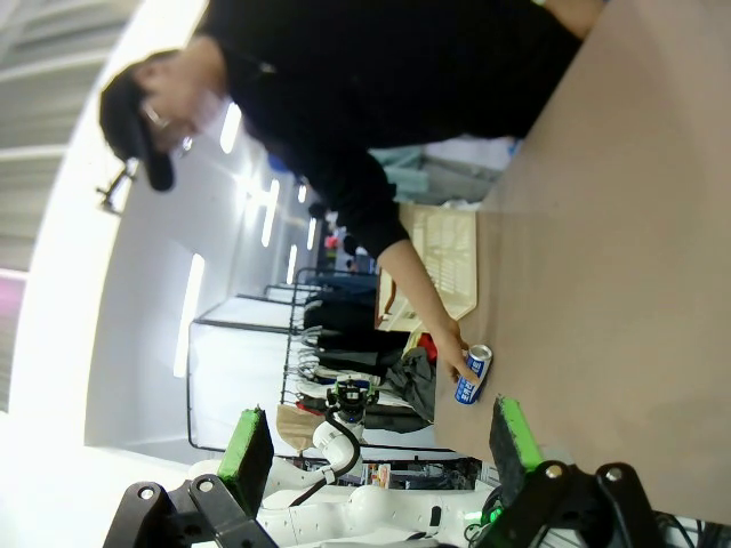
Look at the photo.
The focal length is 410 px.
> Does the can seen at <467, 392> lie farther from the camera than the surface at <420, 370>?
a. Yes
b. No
b
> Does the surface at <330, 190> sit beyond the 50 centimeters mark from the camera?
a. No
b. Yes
b
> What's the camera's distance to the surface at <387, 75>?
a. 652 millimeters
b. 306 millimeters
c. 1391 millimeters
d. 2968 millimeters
a
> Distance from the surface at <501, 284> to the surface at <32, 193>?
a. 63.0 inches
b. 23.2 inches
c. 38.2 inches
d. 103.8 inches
d
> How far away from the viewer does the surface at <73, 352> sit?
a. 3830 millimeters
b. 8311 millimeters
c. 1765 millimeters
c
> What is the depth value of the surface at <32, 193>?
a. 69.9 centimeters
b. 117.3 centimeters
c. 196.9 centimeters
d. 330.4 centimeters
c
